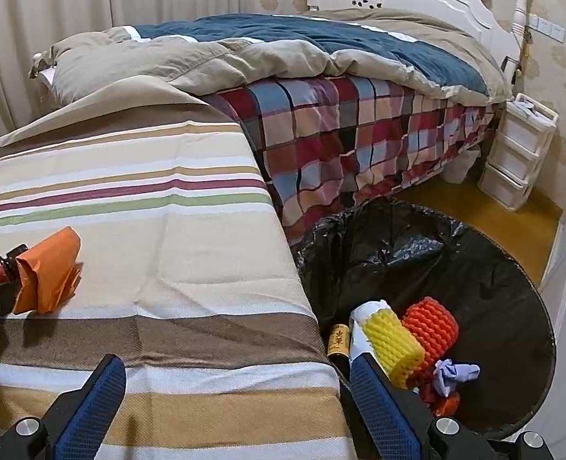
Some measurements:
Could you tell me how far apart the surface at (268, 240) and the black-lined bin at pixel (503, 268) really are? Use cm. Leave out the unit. 29
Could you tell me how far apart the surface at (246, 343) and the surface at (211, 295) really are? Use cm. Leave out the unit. 3
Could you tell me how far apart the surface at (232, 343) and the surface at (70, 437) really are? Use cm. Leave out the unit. 9
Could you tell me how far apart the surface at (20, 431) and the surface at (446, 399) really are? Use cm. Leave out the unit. 34
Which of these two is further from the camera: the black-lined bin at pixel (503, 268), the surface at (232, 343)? black-lined bin at pixel (503, 268)
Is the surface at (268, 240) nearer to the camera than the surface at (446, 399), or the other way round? surface at (268, 240)
